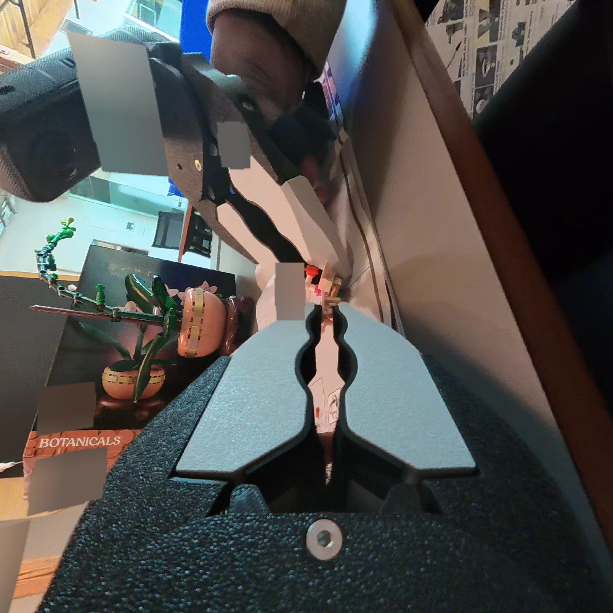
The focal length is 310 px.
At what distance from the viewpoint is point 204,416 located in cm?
7.6

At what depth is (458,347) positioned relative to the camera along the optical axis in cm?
9.8

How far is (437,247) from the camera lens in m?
0.115

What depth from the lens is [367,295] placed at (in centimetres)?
15.1

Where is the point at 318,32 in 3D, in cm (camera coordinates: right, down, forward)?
(0.8, -16.1, 19.3)

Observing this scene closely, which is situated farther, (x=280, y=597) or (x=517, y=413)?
(x=517, y=413)

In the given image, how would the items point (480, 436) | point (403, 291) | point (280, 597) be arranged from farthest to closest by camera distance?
point (403, 291), point (480, 436), point (280, 597)

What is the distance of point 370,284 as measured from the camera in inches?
5.92

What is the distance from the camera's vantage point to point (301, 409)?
76 millimetres

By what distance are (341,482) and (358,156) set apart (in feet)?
0.590

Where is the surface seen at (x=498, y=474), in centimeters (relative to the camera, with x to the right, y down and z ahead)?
(3.9, 3.4, 5.8)

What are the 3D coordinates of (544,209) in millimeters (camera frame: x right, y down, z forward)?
(165, -67, 207)

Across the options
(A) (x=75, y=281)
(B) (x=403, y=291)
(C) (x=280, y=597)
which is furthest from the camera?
(A) (x=75, y=281)

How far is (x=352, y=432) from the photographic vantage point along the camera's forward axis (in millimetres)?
69

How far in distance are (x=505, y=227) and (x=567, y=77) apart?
17.1 cm

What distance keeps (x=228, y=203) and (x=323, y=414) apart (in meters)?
0.133

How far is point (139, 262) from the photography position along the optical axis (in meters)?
0.443

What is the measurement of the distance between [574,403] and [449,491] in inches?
1.73

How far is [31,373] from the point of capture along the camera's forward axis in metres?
0.443

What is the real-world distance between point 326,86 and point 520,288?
241mm

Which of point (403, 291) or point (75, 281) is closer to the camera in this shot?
point (403, 291)

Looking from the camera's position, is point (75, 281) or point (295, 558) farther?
point (75, 281)

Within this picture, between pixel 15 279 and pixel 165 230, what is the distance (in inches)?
122.88
